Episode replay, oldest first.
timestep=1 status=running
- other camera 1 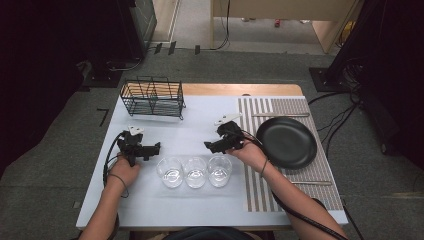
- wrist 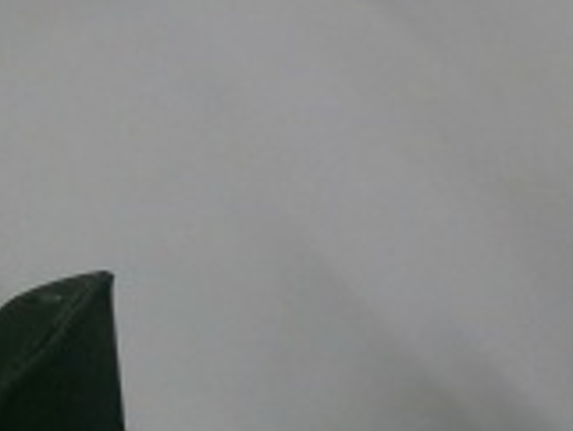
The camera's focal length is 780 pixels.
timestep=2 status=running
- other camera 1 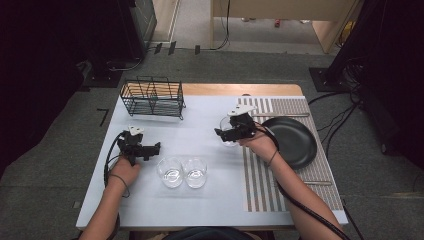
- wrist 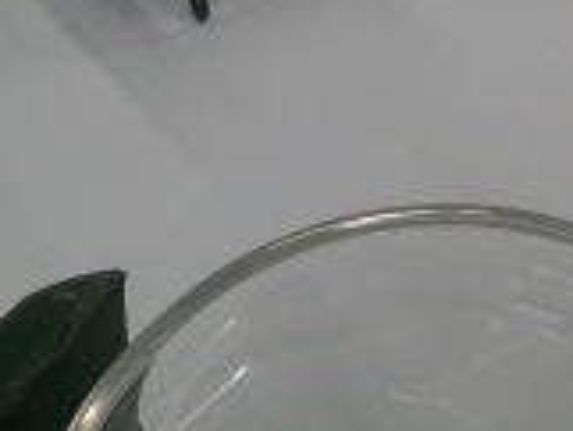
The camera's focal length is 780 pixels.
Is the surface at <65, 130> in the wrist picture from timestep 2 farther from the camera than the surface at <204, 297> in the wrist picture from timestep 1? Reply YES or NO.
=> YES.
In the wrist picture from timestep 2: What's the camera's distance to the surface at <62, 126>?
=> 0.228 m.
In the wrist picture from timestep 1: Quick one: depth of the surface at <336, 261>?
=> 0.160 m.
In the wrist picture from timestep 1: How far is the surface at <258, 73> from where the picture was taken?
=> 0.189 m.
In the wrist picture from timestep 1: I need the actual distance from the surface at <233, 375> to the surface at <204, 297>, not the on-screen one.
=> 0.018 m.
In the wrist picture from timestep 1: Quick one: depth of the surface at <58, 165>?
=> 0.183 m.
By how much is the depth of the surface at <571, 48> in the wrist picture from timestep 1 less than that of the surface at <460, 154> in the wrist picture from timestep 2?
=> 0.035 m.
